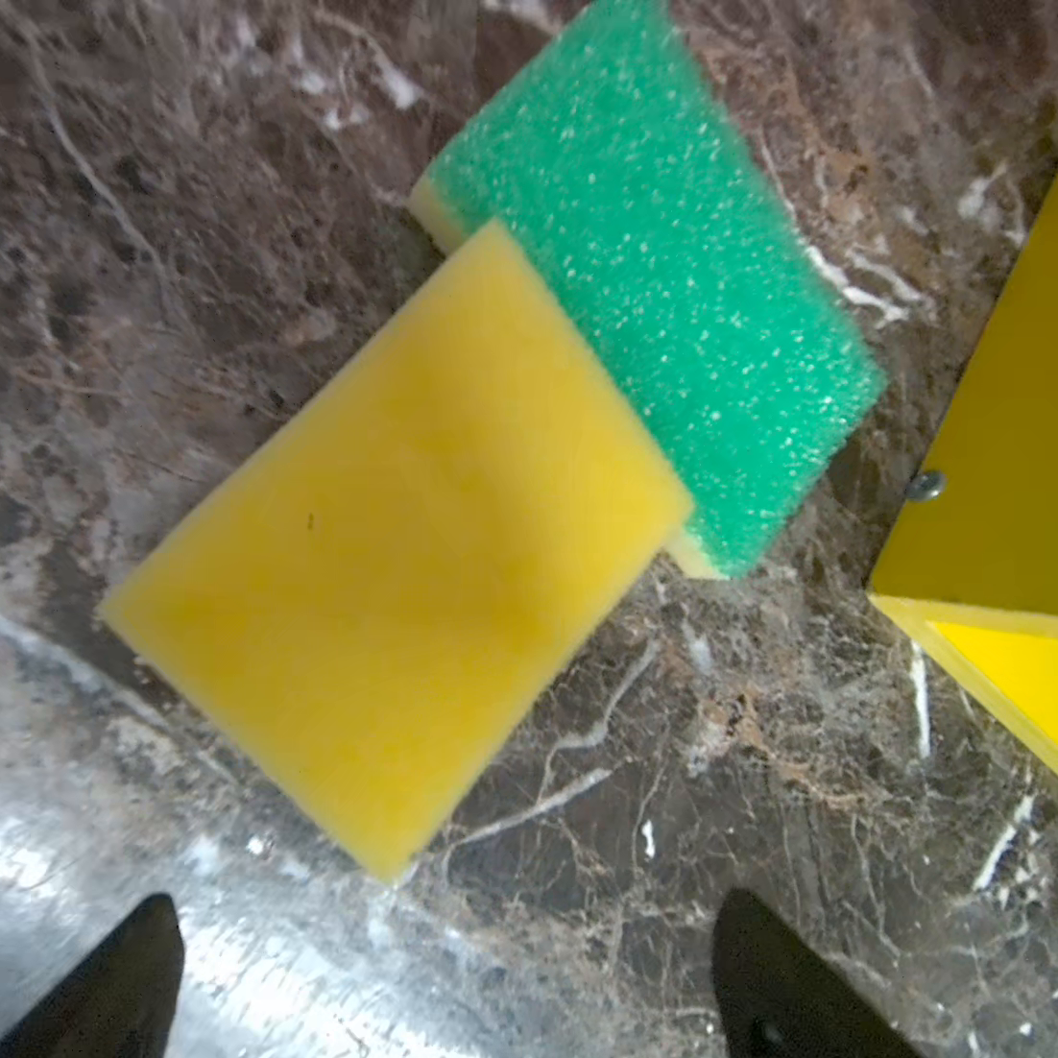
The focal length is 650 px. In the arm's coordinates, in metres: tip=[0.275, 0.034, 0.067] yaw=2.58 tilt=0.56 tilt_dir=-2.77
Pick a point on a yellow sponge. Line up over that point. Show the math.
Yellow sponge: pixel (374, 593)
Spot straight below the gripper: (385, 848)
Offset right in the picture ~ -0.002 m
Offset up in the picture ~ 0.044 m
Picture right, in the arm's axes = (cos(yaw), sin(yaw)) = (cos(2.58), sin(2.58)) = (-0.846, 0.533)
Picture up, in the arm's axes = (-sin(yaw), cos(yaw)) = (-0.533, -0.846)
Move = offset right * picture right + offset up * picture up = -0.002 * (-0.846, 0.533) + 0.044 * (-0.533, -0.846) = (-0.022, -0.038) m
Target = tip + move = (0.275, 0.034) + (-0.022, -0.038) = (0.253, -0.004) m
Length of the move = sqrt((-0.022)**2 + (-0.038)**2) = 0.044 m
Lined up before moving (within 0.02 m)? 0.044 >= 0.02, so no
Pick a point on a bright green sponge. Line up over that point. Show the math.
Bright green sponge: pixel (605, 154)
Spot straight below the gripper: (385, 848)
Offset right in the picture ~ 0.053 m
Offset up in the picture ~ 0.131 m
Picture right, in the arm's axes = (cos(yaw), sin(yaw)) = (cos(2.58), sin(2.58)) = (-0.846, 0.533)
Picture up, in the arm's axes = (-sin(yaw), cos(yaw)) = (-0.533, -0.846)
Move = offset right * picture right + offset up * picture up = 0.053 * (-0.846, 0.533) + 0.131 * (-0.533, -0.846) = (-0.115, -0.083) m
Target = tip + move = (0.275, 0.034) + (-0.115, -0.083) = (0.160, -0.049) m
Length of the move = sqrt((-0.115)**2 + (-0.083)**2) = 0.142 m
Lined up before moving (within 0.02 m)? 0.142 >= 0.02, so no
